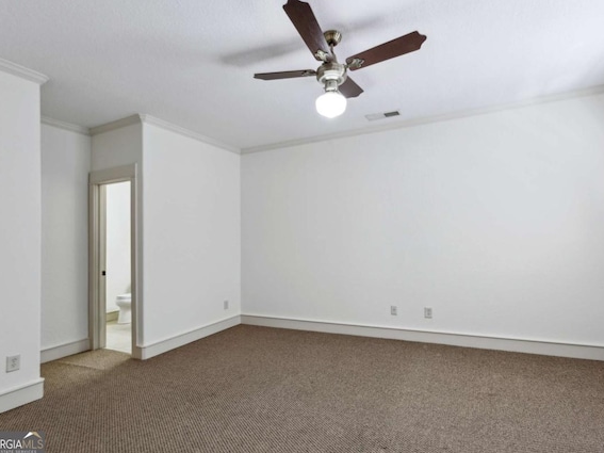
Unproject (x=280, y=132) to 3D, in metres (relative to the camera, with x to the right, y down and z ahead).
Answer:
(-0.26, -1.19, 4.49)

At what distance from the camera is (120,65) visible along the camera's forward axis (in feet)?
9.12

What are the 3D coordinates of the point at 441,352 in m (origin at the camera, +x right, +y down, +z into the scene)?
(1.46, 1.31, 3.64)

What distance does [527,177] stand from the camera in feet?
11.5

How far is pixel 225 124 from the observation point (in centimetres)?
415

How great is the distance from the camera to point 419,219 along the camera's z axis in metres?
4.04

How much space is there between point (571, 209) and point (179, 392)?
3927mm

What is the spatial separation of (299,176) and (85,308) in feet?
9.85

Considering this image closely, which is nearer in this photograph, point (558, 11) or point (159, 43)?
point (558, 11)

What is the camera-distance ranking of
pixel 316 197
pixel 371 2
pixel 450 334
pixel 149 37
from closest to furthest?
pixel 371 2 < pixel 149 37 < pixel 450 334 < pixel 316 197

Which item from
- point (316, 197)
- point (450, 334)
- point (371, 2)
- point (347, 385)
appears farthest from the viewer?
point (316, 197)

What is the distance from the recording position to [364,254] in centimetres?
435

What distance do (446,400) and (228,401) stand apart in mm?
1640

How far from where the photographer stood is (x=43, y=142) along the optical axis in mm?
3843

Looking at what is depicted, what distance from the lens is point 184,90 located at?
3.22 meters

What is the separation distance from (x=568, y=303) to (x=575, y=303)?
0.06 metres

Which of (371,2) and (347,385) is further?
(347,385)

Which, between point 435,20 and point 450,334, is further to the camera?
point 450,334

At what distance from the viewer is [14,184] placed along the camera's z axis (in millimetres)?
2803

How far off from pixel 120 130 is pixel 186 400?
2943 mm

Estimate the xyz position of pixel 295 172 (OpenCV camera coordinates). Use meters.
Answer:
(-0.08, -0.74, 4.84)

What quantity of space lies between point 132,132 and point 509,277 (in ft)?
14.1

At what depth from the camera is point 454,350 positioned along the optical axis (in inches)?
145
